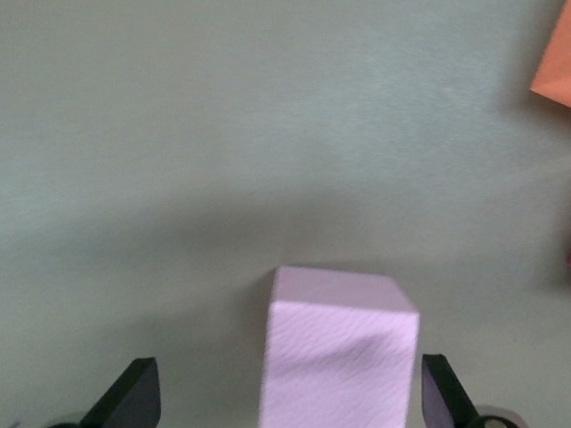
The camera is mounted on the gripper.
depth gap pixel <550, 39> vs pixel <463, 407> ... 10.7 cm
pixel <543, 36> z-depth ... 22.0 cm
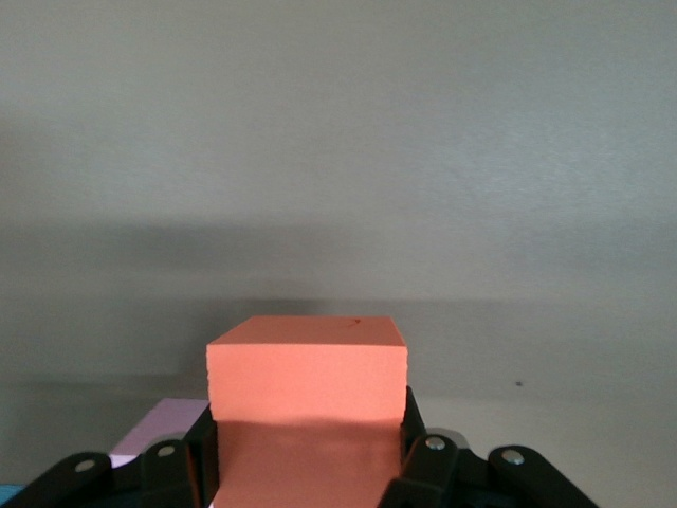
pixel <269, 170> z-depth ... 24.8 cm
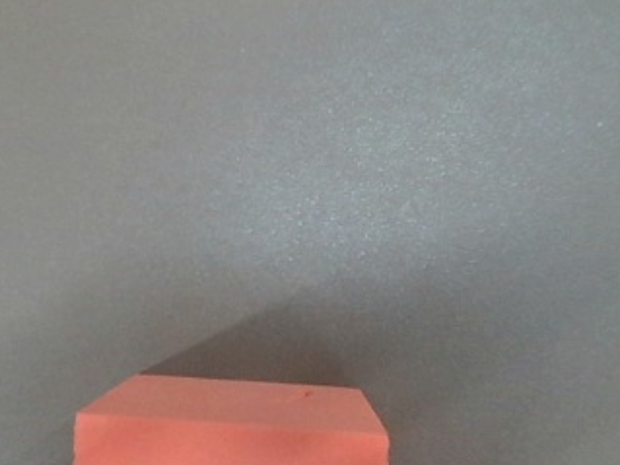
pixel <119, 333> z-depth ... 20.4 cm
